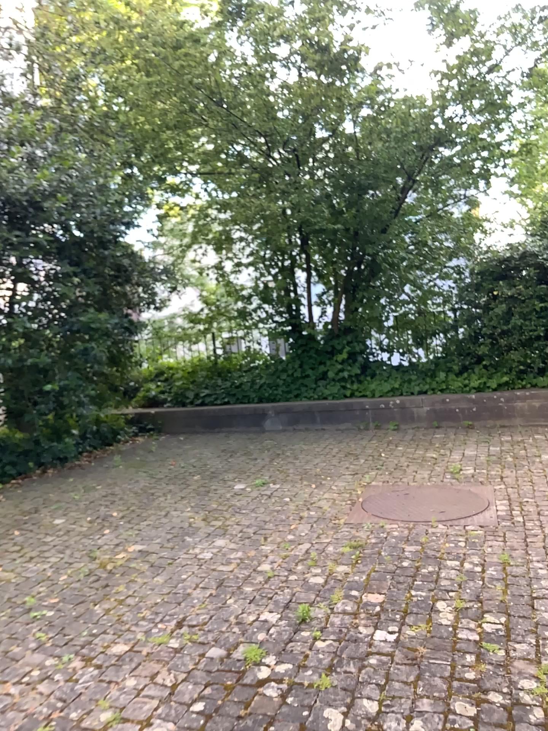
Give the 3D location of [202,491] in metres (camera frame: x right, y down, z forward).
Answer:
(-0.56, 1.06, 4.86)

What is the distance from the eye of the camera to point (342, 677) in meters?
2.17

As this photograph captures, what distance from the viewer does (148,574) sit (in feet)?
10.6

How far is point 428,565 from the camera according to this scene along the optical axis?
3.07m

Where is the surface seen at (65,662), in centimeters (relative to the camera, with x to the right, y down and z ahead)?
(-81, 119, 239)

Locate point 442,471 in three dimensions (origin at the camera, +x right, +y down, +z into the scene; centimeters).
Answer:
(135, 90, 488)

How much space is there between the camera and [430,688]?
2.08 meters

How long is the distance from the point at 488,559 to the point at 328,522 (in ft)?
3.56

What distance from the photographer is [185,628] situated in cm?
261

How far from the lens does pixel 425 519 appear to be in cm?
376

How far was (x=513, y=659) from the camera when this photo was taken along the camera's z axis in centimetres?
223

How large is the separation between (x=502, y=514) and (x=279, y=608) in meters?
1.69

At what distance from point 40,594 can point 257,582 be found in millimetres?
1078

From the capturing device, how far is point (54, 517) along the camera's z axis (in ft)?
14.2

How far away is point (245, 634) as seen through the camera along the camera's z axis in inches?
99.6
